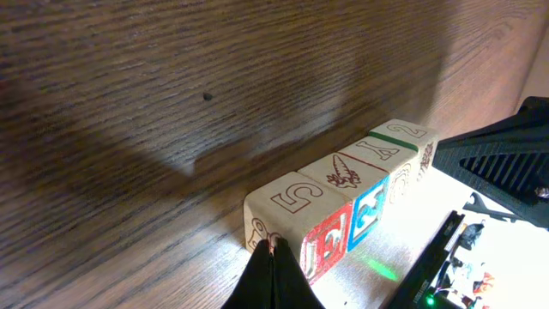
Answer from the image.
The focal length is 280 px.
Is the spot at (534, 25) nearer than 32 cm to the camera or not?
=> no
